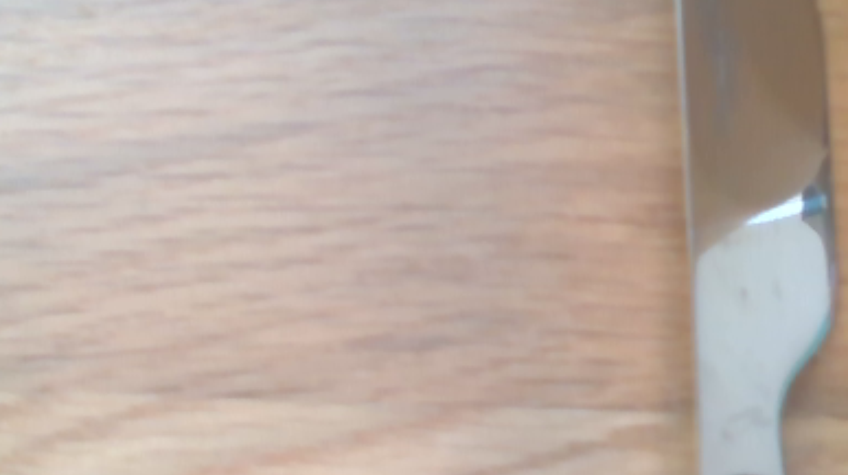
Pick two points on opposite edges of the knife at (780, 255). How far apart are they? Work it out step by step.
Real size ≈ 1.7 cm
Opposite edges: (694, 257), (834, 254)
Apparent size = √((834 − 694)² + (257 − 254)²) = 140 px
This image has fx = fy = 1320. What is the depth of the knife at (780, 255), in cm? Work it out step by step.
Distance = focal length × real size ÷ apparent size = 1320 × 1.7 ÷ 140 = 16.0 cm
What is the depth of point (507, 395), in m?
0.159
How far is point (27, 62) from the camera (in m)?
0.160
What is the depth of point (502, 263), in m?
0.160
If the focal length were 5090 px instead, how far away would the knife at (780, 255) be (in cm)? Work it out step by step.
Distance = focal length × real size ÷ apparent size = 5090 × 1.7 ÷ 140 = 61.8 cm
